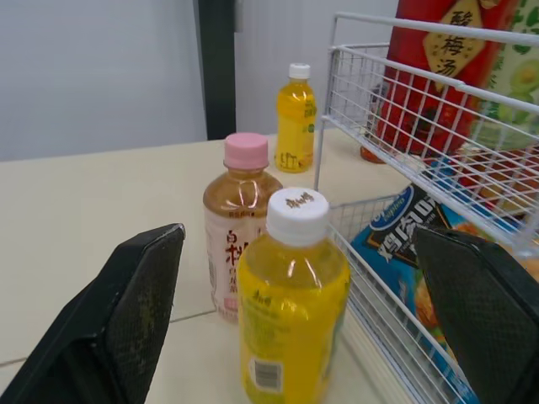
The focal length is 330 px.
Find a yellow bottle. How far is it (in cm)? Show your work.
Position in the image: (290, 312)
Opposite edges: (237, 295), (347, 295)
Span in pixels = 347 - 237 = 110 px
Real span ~ 5.7 cm
Depth = focal length * real span / span in pixels = 330 * 5.7 / 110 = 17.1 cm
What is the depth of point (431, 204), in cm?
25.8
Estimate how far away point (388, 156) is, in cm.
21.7
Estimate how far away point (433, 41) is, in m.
0.188
